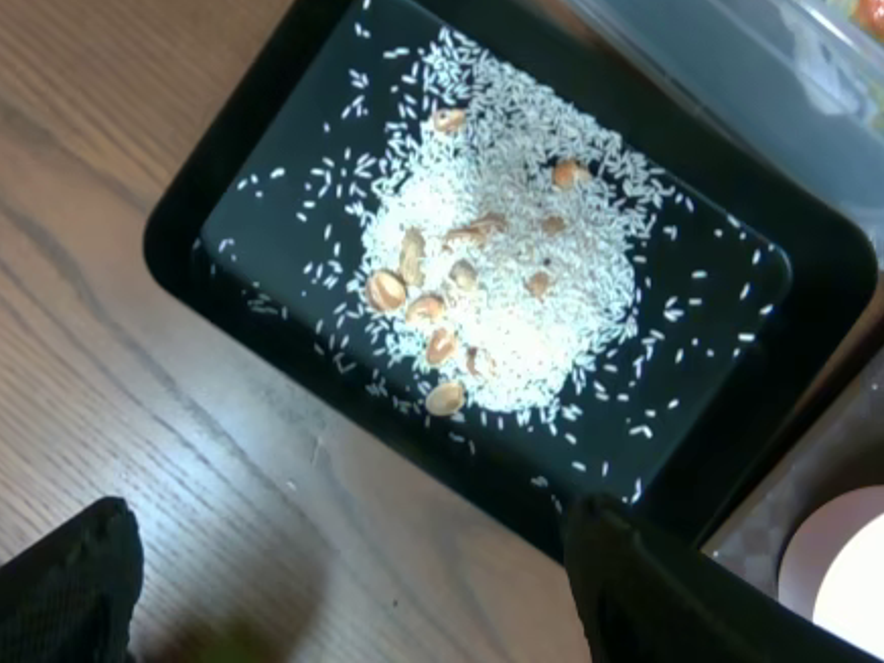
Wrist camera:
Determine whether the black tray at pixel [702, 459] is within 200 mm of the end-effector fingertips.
no

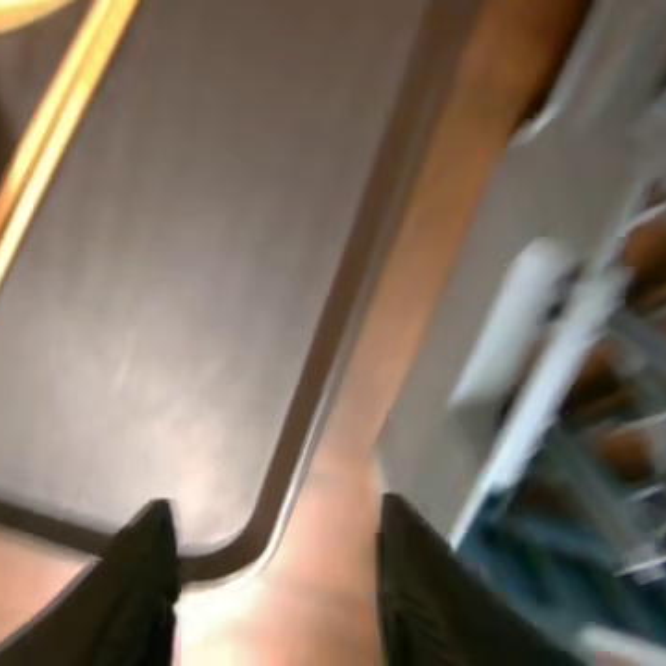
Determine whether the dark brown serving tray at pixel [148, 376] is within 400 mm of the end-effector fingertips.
yes

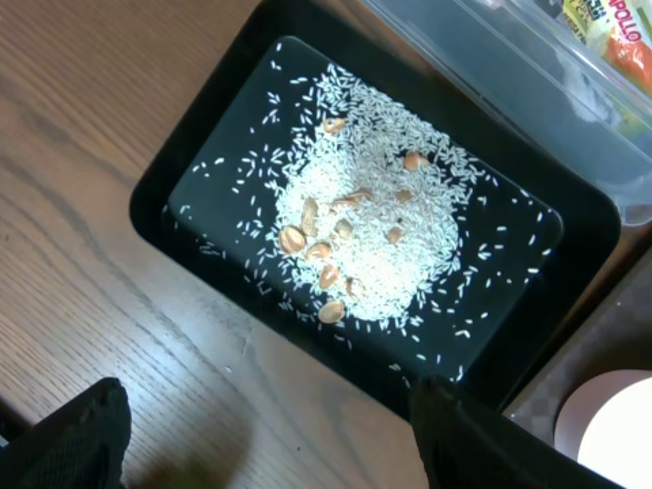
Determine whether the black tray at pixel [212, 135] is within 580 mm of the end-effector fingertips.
yes

